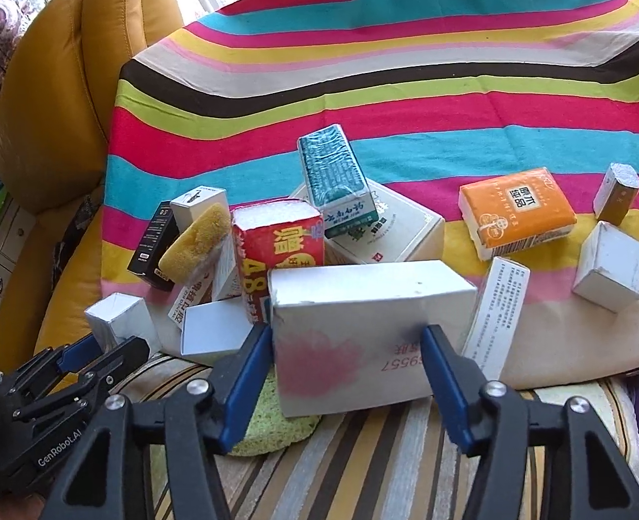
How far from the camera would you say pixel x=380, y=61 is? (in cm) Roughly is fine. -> It's roughly 36 centimeters from the lens.
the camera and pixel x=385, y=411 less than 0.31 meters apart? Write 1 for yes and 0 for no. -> 1
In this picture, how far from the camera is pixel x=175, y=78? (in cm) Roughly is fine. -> Maybe 37 centimeters.
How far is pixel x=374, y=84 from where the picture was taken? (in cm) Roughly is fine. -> It's roughly 33 centimeters from the lens.
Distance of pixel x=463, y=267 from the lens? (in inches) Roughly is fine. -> 7 inches or so.
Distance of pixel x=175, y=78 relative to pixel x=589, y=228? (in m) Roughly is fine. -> 0.54 meters or so.
